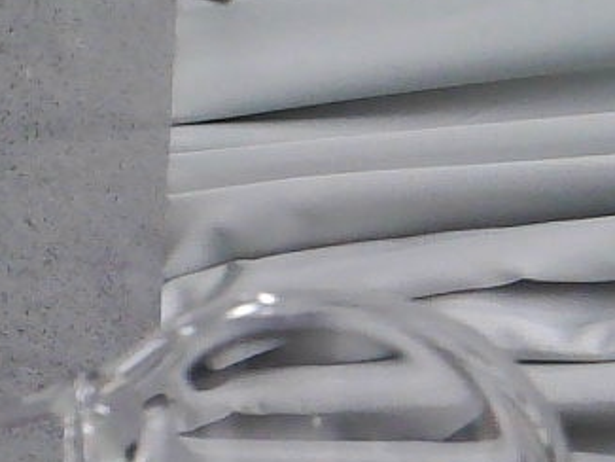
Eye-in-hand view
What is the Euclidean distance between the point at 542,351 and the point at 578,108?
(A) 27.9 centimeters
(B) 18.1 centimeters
B
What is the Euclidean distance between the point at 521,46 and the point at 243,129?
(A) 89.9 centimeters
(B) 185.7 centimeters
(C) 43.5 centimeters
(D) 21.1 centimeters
D
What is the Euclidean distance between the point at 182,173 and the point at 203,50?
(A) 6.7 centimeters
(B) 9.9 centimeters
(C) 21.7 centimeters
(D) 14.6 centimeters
B
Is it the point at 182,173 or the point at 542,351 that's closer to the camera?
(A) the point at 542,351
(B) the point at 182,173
A
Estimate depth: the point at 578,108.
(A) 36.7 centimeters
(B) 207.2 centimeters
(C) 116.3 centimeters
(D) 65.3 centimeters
D
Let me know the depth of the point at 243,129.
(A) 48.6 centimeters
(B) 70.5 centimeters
B
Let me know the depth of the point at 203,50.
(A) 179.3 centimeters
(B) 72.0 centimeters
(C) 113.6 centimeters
B
